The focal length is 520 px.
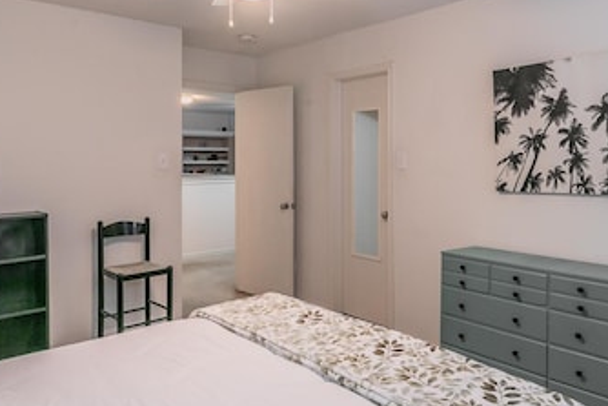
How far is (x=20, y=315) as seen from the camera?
324 centimetres

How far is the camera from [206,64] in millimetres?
4746

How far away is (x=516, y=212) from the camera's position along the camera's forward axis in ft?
10.2

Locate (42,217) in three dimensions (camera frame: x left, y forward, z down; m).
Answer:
(1.60, 3.28, 0.08)

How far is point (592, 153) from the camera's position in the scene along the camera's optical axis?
270 cm

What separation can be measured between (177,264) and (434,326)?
1982 millimetres

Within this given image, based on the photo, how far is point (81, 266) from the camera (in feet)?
12.1

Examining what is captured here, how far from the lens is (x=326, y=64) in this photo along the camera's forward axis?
170 inches

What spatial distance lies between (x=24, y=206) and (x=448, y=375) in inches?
114

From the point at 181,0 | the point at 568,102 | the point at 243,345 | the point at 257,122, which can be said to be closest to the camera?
the point at 243,345

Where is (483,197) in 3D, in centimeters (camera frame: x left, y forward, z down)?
(-114, 326, -4)

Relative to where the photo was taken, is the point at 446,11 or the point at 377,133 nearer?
the point at 446,11

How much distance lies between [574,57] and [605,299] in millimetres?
1283

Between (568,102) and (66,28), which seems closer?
(568,102)

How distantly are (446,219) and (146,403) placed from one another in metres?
2.40

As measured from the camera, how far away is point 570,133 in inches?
109

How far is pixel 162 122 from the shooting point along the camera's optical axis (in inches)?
156

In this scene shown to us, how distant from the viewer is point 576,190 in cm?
278

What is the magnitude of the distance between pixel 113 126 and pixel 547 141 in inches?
113

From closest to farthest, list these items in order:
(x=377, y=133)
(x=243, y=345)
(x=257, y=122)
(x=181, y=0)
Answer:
(x=243, y=345)
(x=181, y=0)
(x=377, y=133)
(x=257, y=122)

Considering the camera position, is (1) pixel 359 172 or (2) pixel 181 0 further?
(1) pixel 359 172

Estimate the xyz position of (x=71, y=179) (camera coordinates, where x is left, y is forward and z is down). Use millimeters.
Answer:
(1572, 3596, -175)

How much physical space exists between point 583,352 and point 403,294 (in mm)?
1461
